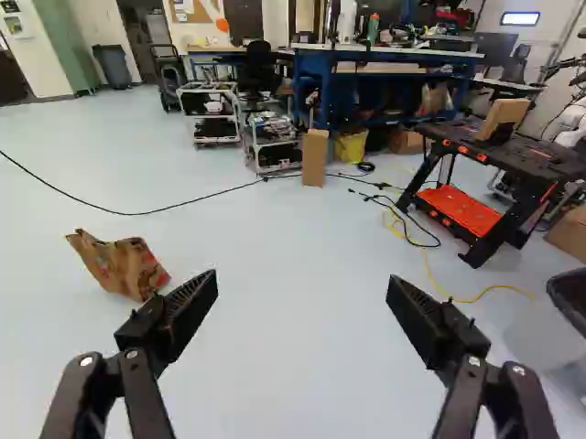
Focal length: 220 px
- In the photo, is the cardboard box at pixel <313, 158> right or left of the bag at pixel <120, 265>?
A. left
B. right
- B
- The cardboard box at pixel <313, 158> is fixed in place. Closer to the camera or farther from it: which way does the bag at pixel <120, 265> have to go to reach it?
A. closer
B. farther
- B
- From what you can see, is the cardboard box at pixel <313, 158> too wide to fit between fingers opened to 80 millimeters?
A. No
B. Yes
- B
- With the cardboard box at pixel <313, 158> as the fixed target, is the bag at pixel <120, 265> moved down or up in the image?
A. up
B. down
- A
